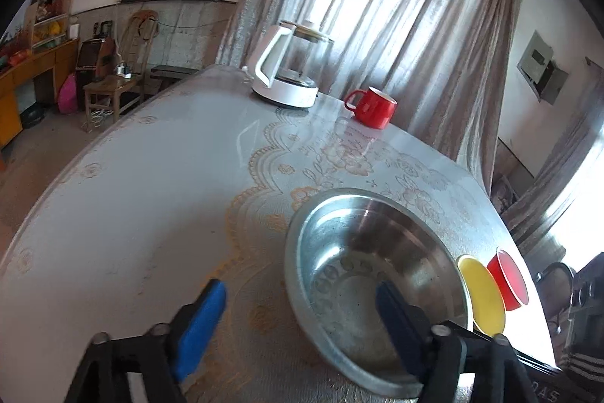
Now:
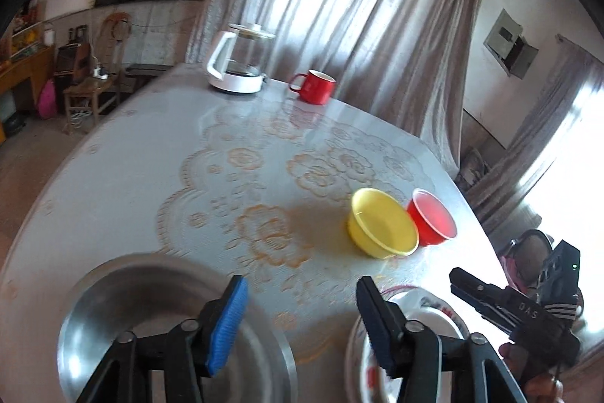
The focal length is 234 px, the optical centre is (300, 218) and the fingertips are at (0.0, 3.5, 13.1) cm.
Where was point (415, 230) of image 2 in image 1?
[503, 303]
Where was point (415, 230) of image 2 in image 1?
[504, 303]
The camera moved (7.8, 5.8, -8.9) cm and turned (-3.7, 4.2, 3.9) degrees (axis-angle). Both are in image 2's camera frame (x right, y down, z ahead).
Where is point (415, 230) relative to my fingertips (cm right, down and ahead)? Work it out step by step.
Same point in image 1: (503, 303)
Lens distortion: too large to triangulate
Estimated depth: about 30.6 cm
Right of the camera: about 16.5 cm
Down from the camera: about 1.7 cm
From the fingertips = (right, down, depth) - fingertips = (16.5, 1.7, 30.6) - (0.0, 3.5, 13.1) = (16.5, -1.8, 17.5) cm
Would closing now pinch that exact spot? no
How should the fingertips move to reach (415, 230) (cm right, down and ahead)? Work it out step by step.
Same point in image 1: (504, 303)
Lens distortion: too large to triangulate
Estimated depth: about 30.6 cm
Right of the camera: about 16.5 cm
Down from the camera: about 1.6 cm
From the fingertips = (right, down, depth) - fingertips = (16.5, 1.6, 30.6) - (0.0, 3.5, 13.1) = (16.5, -1.9, 17.5) cm
Would closing now pinch that exact spot? no
